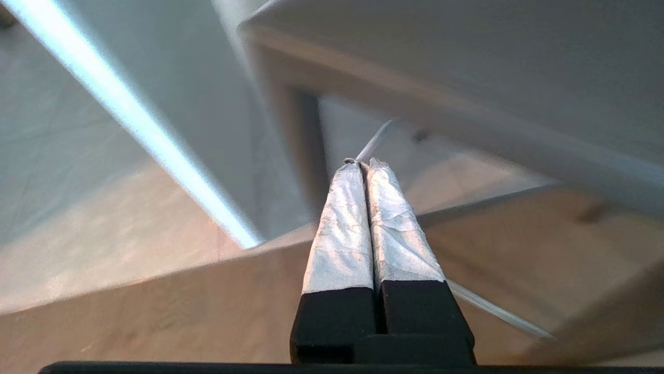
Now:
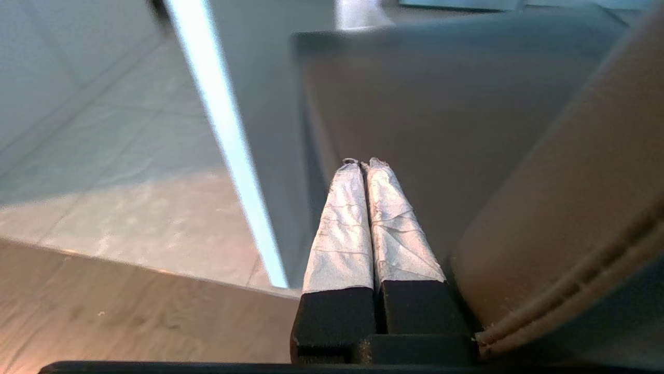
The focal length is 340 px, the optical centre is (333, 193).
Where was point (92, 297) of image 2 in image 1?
[68, 338]
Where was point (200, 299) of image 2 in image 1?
[181, 291]
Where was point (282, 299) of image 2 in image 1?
[259, 256]
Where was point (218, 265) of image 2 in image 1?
[184, 253]
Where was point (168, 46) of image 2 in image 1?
[23, 57]
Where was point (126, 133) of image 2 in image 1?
[21, 169]
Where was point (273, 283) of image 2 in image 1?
[244, 247]
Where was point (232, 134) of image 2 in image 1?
[128, 102]
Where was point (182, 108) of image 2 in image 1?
[73, 121]
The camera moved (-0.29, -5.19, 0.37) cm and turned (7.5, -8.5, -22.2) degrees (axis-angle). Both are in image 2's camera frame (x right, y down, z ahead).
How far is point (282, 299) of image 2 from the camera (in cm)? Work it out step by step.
In image 1: (259, 256)
Lens distortion: small
Without the rotation = (259, 256) rotated by (-7.5, 8.5, 22.2) degrees = (281, 277)
Disparity in y = 277 − 299 = -22 px
Pixels from centre = 277 − 193 = 84 px
Depth = (focal length × move down − pixels from centre × move ahead) ÷ disparity = (340 × (-5.19) − 84 × 0.37) ÷ (-22) = (-1764.6 − 31.08) ÷ (-22) = -1795.68 ÷ (-22) = 81.6 cm
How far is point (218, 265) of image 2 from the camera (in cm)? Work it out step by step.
In image 1: (184, 253)
Lens distortion: small
Without the rotation = (184, 253) rotated by (-7.5, 8.5, 22.2) degrees = (218, 244)
Disparity in y = 244 − 265 = -21 px
Pixels from centre = 244 − 193 = 51 px
Depth = (focal length × move down − pixels from centre × move ahead) ÷ disparity = (340 × (-5.19) − 51 × 0.37) ÷ (-21) = (-1764.6 − 18.87) ÷ (-21) = -1783.47 ÷ (-21) = 84.9 cm
